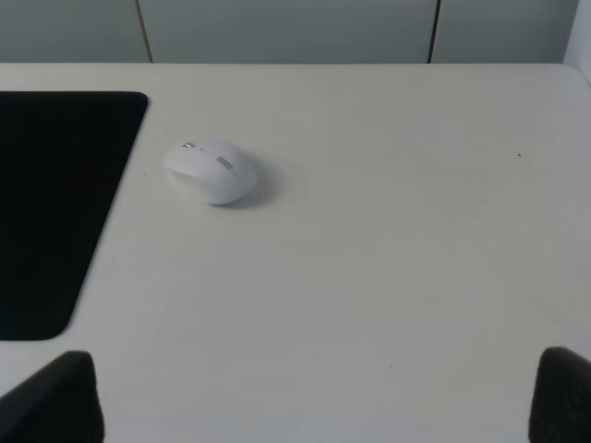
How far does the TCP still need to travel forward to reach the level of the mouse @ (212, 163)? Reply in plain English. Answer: 38.6cm forward.
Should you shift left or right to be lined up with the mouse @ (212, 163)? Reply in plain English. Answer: I'm going with left.
